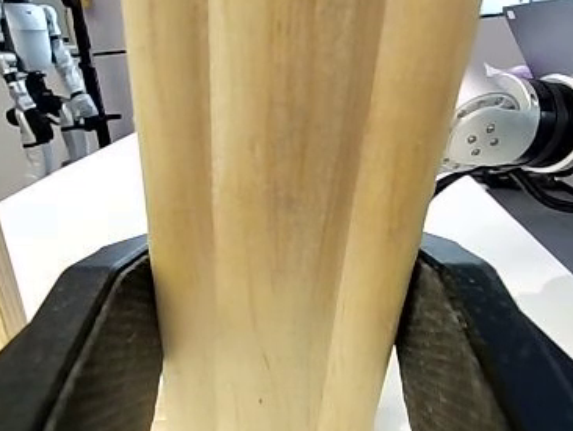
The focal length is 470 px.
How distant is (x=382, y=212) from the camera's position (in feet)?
0.224

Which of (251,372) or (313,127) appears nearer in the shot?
(313,127)

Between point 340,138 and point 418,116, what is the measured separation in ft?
0.035

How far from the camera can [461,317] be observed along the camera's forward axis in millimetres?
65

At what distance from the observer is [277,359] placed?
83 millimetres

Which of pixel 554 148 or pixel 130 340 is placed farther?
pixel 554 148

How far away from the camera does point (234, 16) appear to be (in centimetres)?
5.7

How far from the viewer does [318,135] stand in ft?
0.207

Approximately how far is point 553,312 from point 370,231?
325 mm

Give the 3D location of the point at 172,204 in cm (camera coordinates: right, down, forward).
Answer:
(-1.7, -0.2, 7.0)

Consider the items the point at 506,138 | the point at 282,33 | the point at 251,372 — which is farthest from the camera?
the point at 506,138

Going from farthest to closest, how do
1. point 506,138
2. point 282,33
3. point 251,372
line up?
point 506,138 > point 251,372 > point 282,33

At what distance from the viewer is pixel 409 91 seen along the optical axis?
0.200ft

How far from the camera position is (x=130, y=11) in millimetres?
60

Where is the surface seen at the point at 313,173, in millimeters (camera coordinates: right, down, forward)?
(4, -6, 65)

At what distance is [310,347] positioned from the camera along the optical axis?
8.1 centimetres

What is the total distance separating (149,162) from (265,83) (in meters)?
0.021

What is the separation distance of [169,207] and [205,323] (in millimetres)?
22

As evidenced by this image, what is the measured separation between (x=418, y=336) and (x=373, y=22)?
1.96 inches

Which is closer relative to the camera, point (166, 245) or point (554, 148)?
point (166, 245)

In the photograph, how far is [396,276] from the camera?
75mm

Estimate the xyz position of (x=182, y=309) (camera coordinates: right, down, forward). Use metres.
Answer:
(-0.018, 0.016, 0.080)

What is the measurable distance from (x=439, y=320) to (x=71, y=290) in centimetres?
5.5
